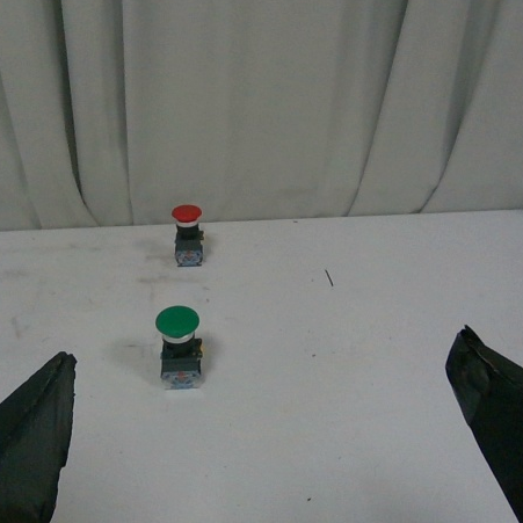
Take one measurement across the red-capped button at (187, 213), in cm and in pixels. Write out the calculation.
Actual size ≈ 3.7 cm
Edges: (172, 213), (201, 213)
Apparent size = 201 - 172 = 29 px
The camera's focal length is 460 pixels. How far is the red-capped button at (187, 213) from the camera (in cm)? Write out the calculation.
Depth = focal length × actual size / apparent size = 460 × 3.7 / 29 = 58.7 cm
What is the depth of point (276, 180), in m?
0.66
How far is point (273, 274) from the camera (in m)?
0.59
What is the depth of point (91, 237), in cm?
68.5
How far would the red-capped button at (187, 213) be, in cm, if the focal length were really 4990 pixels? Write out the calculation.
Depth = focal length × actual size / apparent size = 4990 × 3.7 / 29 = 636.7 cm
